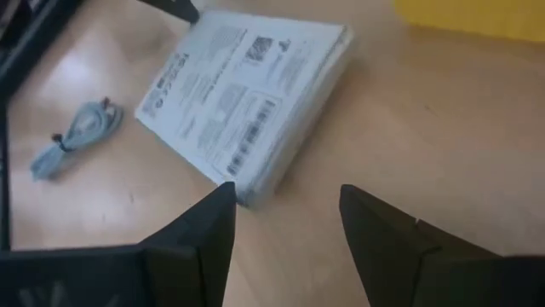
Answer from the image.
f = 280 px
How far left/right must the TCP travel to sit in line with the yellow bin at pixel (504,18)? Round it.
6 cm right.
